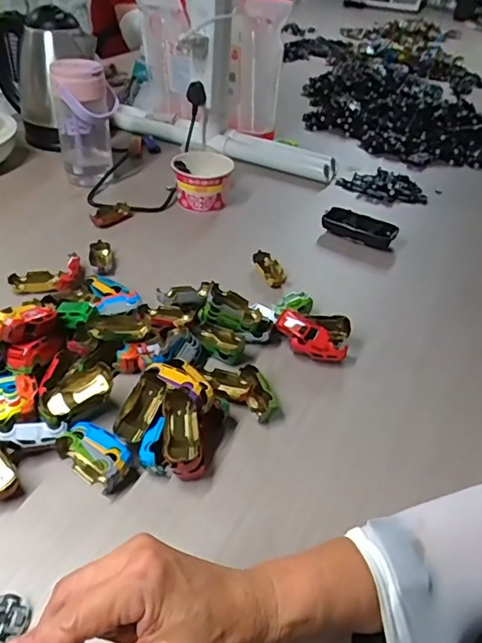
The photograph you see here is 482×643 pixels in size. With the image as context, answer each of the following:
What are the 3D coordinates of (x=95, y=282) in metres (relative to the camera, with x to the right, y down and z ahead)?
(-0.174, -0.046, 0.633)

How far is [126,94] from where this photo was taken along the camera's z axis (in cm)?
116.6

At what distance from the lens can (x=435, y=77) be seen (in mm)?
984

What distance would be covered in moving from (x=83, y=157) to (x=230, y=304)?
45.6 cm

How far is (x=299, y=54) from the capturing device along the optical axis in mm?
1367

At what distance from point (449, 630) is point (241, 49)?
88.7 centimetres

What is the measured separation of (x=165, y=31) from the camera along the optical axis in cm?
96.3

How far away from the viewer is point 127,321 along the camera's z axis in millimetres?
568

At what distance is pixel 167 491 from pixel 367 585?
0.192 m

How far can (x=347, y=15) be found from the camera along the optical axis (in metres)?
1.256

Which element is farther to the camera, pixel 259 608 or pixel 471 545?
pixel 471 545

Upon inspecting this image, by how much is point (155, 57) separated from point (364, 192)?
0.493 m

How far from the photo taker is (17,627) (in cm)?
35.5

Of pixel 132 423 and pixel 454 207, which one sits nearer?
pixel 132 423

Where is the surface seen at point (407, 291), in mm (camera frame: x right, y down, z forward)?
(235, -42, 747)

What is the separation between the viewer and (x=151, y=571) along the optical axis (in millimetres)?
271

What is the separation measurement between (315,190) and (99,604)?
28.39 inches

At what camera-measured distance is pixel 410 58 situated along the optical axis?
102.0 centimetres

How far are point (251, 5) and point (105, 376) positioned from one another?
26.39 inches

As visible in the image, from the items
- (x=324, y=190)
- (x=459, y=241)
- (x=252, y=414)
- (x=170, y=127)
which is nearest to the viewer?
(x=252, y=414)

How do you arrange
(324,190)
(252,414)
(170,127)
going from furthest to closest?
(170,127)
(324,190)
(252,414)

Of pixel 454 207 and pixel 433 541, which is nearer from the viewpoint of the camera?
pixel 433 541

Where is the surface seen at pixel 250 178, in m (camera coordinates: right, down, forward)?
(0.017, -0.242, 0.898)
